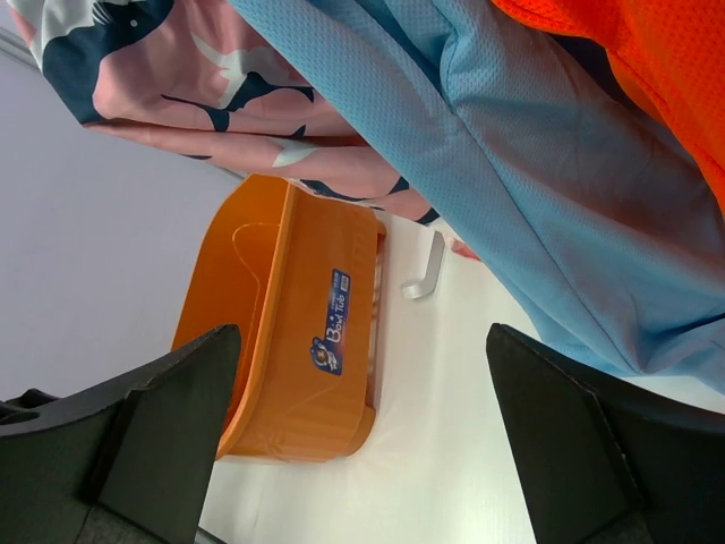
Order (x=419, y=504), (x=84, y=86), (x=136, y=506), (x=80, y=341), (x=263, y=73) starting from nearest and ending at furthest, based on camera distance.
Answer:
(x=136, y=506) < (x=84, y=86) < (x=263, y=73) < (x=419, y=504) < (x=80, y=341)

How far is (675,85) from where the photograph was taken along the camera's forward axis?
0.124 metres

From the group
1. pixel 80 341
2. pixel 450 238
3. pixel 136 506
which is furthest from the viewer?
pixel 80 341

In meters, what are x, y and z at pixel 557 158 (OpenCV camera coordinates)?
(0.088, -0.054, 0.202)

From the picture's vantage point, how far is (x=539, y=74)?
17.1cm

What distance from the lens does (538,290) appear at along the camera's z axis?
0.220 meters

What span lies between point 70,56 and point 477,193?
219mm

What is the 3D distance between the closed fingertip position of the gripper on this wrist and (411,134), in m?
0.078

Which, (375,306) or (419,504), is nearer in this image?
(419,504)

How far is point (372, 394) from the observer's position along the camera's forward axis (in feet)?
1.682

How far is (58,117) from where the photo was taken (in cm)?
82.2

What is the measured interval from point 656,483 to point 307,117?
26.3 centimetres

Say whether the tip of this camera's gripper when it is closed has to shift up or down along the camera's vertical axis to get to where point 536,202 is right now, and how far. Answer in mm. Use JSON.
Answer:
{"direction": "up", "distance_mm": 52}

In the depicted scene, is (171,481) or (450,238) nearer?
(171,481)

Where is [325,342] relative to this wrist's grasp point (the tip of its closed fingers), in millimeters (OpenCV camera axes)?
(-41, 49, 314)

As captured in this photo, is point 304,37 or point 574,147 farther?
point 574,147

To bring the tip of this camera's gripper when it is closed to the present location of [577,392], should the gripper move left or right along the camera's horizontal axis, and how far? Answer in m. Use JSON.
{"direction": "right", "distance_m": 0.044}

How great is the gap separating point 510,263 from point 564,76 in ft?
0.268

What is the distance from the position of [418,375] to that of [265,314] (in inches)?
6.82

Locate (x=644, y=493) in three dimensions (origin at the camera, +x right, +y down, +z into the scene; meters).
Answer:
(0.042, 0.033, 0.067)

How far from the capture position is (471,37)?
6.12 inches

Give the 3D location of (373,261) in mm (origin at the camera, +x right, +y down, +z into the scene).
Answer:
(8, -20, 564)

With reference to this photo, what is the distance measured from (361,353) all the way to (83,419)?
43.6 centimetres

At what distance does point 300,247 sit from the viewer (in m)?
0.476

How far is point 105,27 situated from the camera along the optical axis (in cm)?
22.5

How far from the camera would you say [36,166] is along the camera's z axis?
0.785m

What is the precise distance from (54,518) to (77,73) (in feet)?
0.791
